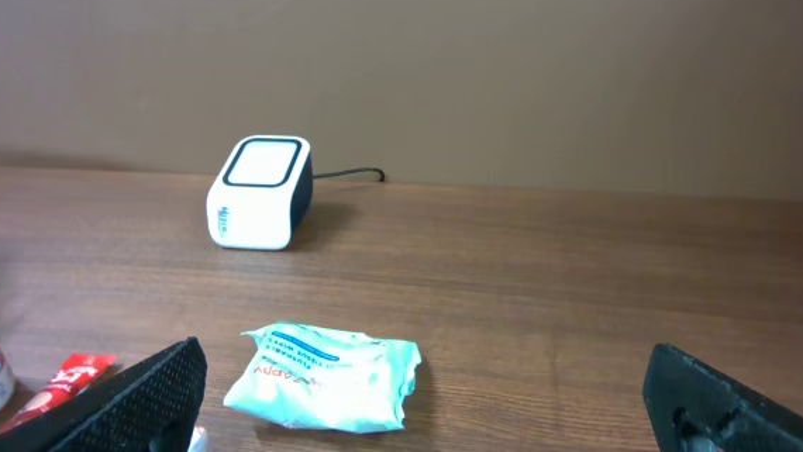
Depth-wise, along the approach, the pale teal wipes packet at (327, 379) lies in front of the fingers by 14.1cm.
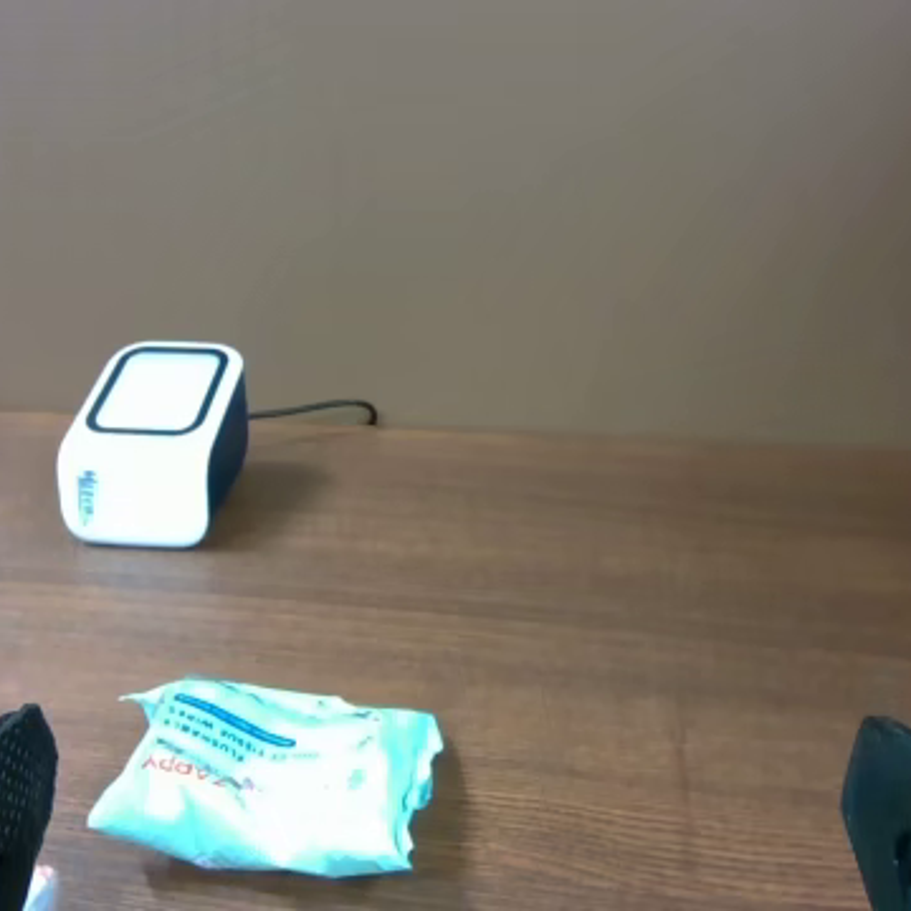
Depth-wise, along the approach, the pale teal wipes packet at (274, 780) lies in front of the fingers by 14.1cm.
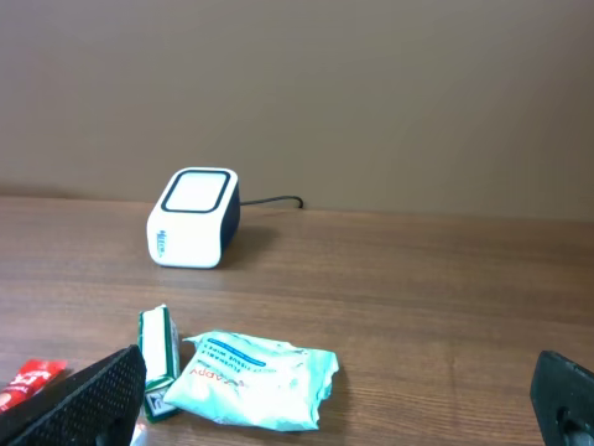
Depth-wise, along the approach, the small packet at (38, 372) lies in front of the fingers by 16.5cm.
